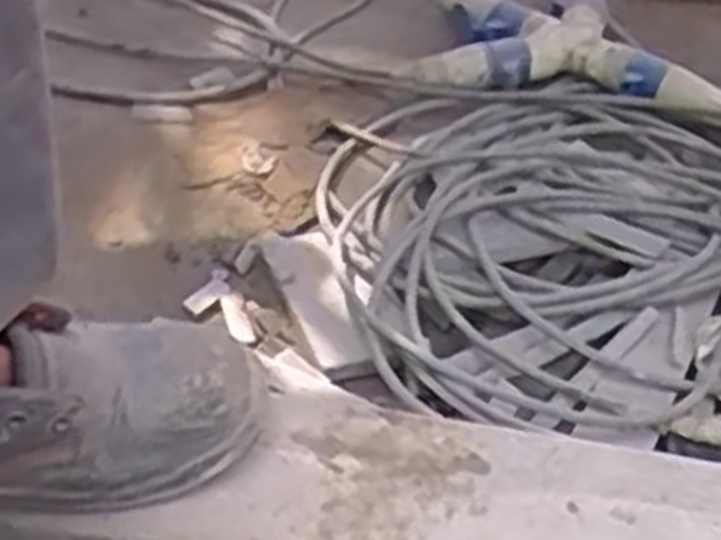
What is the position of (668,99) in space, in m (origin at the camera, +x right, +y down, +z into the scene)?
(0.314, -0.174, 1.186)

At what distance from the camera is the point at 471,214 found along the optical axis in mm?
1030

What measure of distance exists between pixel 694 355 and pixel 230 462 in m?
0.474

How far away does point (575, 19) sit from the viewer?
1.297 metres

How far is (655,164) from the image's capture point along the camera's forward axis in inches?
43.80

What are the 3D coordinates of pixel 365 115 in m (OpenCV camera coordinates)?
(0.006, -0.159, 1.204)

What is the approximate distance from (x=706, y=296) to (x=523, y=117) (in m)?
0.302

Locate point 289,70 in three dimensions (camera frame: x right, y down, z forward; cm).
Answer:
(-7.5, -21.2, 124.7)

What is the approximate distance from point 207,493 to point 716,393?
0.477 m

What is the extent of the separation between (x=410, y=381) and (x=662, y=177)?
363 millimetres

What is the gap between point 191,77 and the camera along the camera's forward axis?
1.243 metres

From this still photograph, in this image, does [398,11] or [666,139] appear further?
[398,11]

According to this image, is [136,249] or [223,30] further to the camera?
[223,30]

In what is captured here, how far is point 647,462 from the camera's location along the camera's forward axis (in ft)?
2.073

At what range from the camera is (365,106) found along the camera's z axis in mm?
1216

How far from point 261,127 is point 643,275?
426 millimetres

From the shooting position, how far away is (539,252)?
102.1cm

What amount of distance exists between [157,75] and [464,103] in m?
0.318

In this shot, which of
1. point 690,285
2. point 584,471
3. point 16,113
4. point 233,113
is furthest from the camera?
point 233,113

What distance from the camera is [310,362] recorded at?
0.926m

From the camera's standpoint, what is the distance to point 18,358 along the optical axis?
55.5 centimetres

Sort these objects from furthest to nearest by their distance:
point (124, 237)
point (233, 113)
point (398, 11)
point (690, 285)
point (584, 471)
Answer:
point (398, 11), point (233, 113), point (124, 237), point (690, 285), point (584, 471)

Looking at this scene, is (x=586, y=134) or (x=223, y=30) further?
(x=223, y=30)
